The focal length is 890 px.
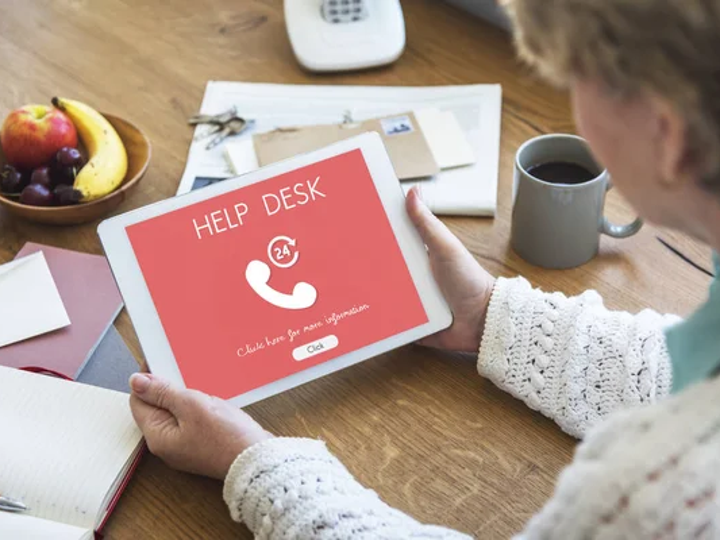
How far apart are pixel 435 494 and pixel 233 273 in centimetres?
30

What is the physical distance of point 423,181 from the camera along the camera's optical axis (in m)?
1.13

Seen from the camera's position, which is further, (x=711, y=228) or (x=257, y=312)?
(x=257, y=312)

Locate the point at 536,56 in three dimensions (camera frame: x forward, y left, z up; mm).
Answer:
(576, -115, 139)

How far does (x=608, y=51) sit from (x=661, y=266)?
1.85ft

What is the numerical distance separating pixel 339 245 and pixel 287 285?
7cm

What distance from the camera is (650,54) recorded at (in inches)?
19.5

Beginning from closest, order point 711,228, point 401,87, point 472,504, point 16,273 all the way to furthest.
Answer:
point 711,228, point 472,504, point 16,273, point 401,87

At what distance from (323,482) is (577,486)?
0.27 meters

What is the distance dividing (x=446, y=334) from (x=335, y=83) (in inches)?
19.7

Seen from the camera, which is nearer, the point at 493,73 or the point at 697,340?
the point at 697,340

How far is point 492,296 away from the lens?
93 centimetres

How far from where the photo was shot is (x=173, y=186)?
115 centimetres

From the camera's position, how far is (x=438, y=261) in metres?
0.96

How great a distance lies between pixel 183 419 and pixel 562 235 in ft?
1.50

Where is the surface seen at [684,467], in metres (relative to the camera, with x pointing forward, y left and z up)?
(0.56, -0.20, -0.12)

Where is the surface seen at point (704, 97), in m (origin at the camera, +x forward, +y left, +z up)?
(0.49, -0.19, 0.10)

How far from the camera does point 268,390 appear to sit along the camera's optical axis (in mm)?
895

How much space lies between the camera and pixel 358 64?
1286 mm

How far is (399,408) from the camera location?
899 mm

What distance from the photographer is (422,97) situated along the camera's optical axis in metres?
1.25

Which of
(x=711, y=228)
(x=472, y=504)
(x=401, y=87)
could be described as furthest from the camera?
(x=401, y=87)

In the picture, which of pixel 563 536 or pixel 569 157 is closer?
pixel 563 536
